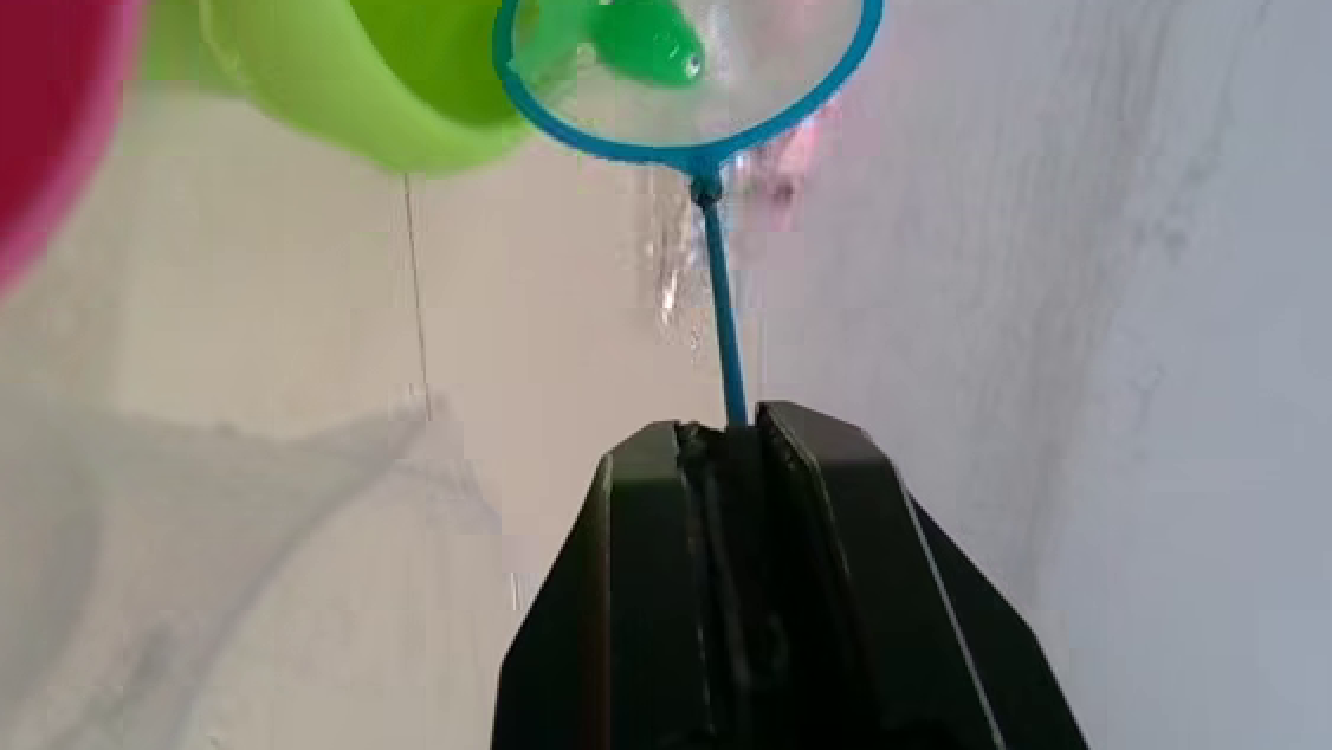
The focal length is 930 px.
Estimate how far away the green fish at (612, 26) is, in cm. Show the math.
Physical size ≈ 3.2 cm
Edges: (527, 23), (693, 30)
Size in the image = √((693 − 527)² + (30 − 23)²) = 166 px
Distance = focal length × physical size ÷ size in the image = 930 × 3.2 ÷ 166 = 17.9 cm
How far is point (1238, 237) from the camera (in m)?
0.591
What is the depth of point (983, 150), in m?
0.633
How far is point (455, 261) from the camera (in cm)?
33.6
